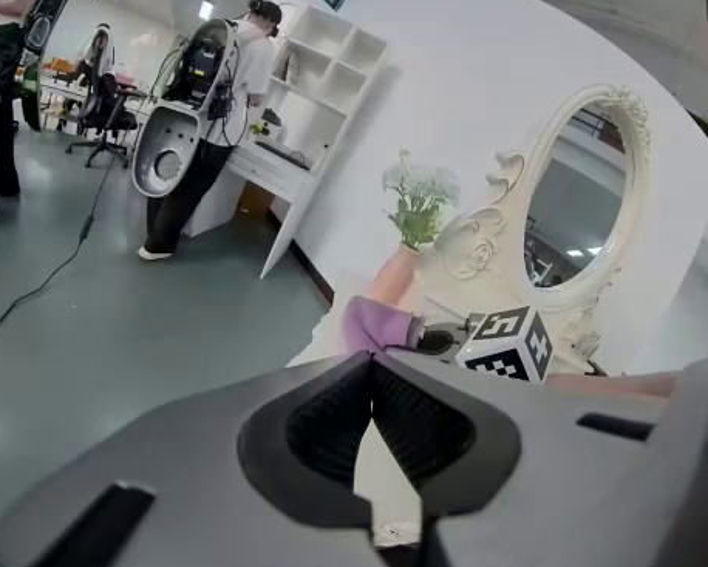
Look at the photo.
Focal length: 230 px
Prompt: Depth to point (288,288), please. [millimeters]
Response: 1687 millimeters, roughly.

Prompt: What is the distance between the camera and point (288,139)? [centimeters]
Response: Around 217.7 centimeters.

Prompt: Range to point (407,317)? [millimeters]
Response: Roughly 324 millimeters.

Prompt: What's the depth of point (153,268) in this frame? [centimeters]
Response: About 114.9 centimeters.

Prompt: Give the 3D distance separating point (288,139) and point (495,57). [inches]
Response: Just about 82.3 inches.

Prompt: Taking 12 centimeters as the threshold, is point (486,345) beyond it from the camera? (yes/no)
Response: Yes

